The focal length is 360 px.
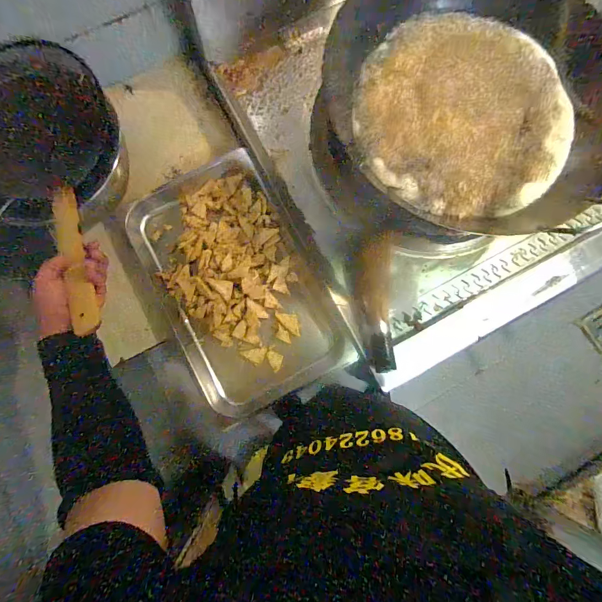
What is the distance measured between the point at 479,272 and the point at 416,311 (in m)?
0.177

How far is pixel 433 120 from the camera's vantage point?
2.266 ft

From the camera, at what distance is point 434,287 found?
0.804m

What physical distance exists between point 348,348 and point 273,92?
1.996 feet

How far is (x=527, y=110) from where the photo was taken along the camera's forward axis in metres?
0.706

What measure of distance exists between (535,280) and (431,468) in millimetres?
622

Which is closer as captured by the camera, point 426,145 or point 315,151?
point 426,145

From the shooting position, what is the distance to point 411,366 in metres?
0.786

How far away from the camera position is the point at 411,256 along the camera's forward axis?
2.616ft

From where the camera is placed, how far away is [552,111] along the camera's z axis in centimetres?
70.6

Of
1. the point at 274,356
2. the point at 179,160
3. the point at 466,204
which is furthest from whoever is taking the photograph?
the point at 179,160

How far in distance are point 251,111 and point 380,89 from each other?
0.969ft

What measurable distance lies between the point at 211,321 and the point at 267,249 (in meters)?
0.198

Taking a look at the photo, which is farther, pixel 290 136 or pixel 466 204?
pixel 290 136

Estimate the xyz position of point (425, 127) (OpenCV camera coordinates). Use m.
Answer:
(0.238, -0.333, 0.690)

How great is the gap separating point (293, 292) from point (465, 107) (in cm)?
49.7

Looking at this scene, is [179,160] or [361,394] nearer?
[361,394]

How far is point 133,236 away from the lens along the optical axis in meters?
0.781

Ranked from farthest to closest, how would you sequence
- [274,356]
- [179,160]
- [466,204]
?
[179,160]
[274,356]
[466,204]

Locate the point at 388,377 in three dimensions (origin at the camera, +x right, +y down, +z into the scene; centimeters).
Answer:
(18.8, 16.4, 77.4)

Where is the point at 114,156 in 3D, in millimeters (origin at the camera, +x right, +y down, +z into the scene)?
(-349, -271, 673)

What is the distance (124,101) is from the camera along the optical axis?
31.98 inches

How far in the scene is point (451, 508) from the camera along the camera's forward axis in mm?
531
